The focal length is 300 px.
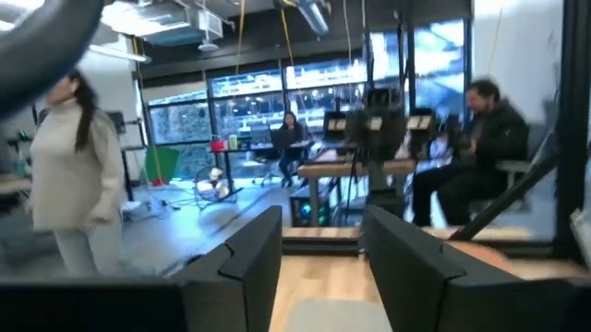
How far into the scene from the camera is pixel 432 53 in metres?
4.161

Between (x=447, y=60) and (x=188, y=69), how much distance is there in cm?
403.2

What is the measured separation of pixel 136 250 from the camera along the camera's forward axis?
3.121m

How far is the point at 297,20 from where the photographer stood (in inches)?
181.84

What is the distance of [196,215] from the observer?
13.503 feet

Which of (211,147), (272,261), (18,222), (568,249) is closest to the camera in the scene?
(272,261)

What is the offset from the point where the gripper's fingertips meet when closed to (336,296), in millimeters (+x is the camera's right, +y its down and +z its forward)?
(64, 224, 457)

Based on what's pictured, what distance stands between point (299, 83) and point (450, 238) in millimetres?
4372

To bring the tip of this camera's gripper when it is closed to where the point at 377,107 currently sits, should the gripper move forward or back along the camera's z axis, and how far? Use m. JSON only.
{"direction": "forward", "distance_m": 0.413}

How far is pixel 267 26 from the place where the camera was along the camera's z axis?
471.9 centimetres

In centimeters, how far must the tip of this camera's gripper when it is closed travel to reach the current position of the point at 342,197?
307.1

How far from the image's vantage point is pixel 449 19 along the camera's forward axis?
4040mm

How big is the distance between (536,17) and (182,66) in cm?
512.8

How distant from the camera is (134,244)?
327.0 cm

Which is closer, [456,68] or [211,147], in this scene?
[456,68]

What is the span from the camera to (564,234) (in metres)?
0.605

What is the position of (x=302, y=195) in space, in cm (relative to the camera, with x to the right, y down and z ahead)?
(4.4, 24.7, 272.9)

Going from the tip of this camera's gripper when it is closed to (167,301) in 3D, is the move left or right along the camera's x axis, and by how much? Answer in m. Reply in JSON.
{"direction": "left", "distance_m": 0.026}

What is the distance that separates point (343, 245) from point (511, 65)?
4.388 m

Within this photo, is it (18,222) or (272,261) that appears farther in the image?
(18,222)

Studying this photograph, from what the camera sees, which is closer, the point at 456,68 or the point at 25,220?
the point at 25,220

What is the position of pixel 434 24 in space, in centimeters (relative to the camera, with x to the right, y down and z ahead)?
(188.9, -199.6, 409.0)

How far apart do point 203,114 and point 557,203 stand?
16.699ft

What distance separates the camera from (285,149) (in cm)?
419.1

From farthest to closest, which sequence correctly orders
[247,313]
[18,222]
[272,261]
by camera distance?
[18,222]
[272,261]
[247,313]

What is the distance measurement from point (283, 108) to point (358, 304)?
451.2cm

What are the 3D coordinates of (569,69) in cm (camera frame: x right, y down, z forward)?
(51.1, -18.7, 55.6)
